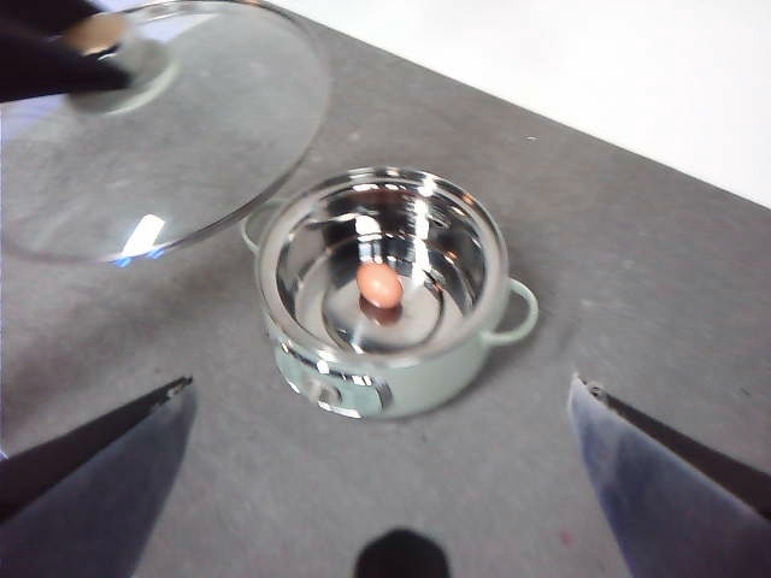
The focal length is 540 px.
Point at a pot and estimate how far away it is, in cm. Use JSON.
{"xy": [363, 360], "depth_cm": 45.7}
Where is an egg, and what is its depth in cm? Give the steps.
Position in the image: (378, 282)
Edges: (358, 285), (401, 285)
Size in pixels = 401 - 358 = 43 px
True size: about 4.4 cm
Distance from the camera = focal length * true size / size in pixels = 540 * 4.4 / 43 = 55.3 cm
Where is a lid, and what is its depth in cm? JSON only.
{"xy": [118, 175], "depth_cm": 75.2}
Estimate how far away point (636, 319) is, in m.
0.63
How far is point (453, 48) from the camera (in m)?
0.84
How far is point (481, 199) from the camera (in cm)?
72.8
